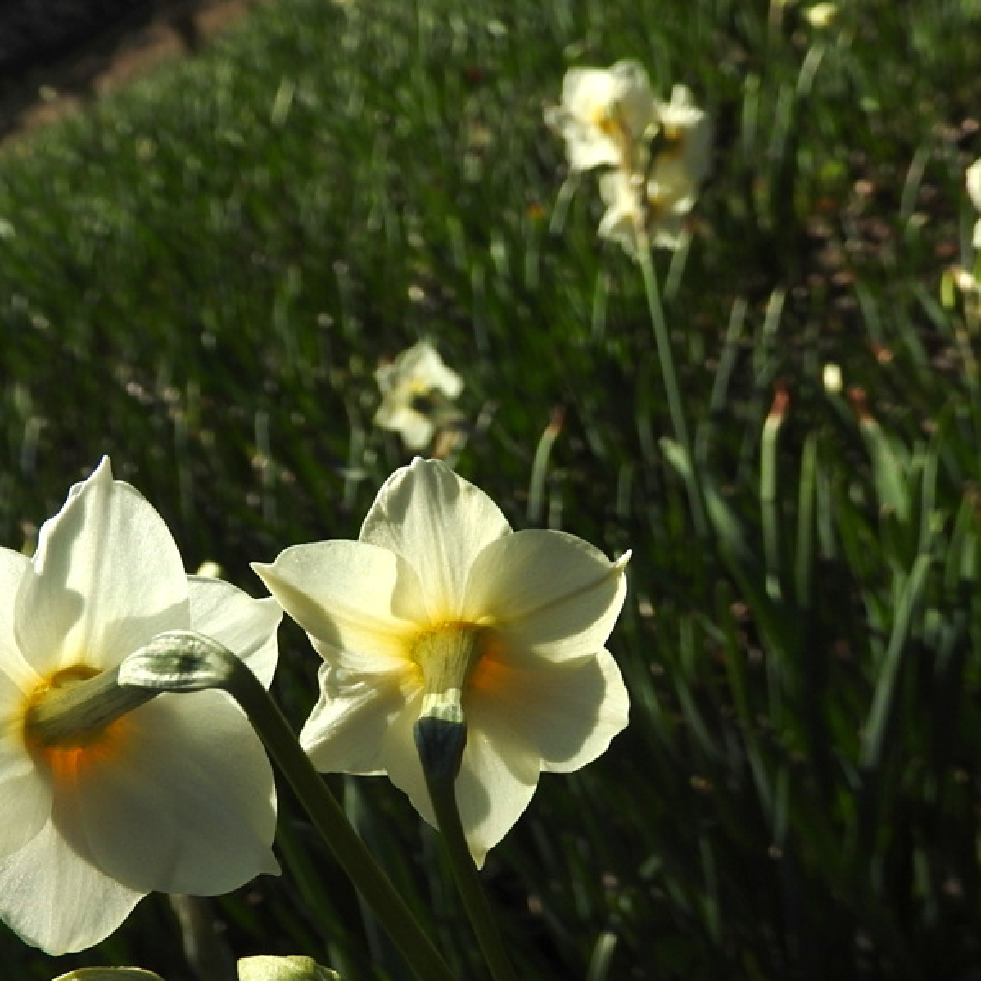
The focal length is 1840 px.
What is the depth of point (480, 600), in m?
0.19
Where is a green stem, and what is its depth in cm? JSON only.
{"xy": [472, 891], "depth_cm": 17.4}
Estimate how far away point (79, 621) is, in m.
0.19
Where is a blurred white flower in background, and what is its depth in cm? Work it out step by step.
Pixel: (636, 149)
Edges: (585, 66), (682, 236)
Size in the image = √((682 − 585)² + (236 − 66)²) = 196 px
Physical size ≈ 5.3 cm
Depth = focal length × physical size / size in the image = 1840 × 5.3 / 196 = 49.8 cm
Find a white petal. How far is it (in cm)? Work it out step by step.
Pixel: (100, 578)
Edges: (48, 675), (136, 492)
Size in the image = √((136 − 48)² + (675 − 492)²) = 203 px
Physical size ≈ 2.0 cm
Depth = focal length × physical size / size in the image = 1840 × 2.0 / 203 = 18.1 cm
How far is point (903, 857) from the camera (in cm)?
32.6
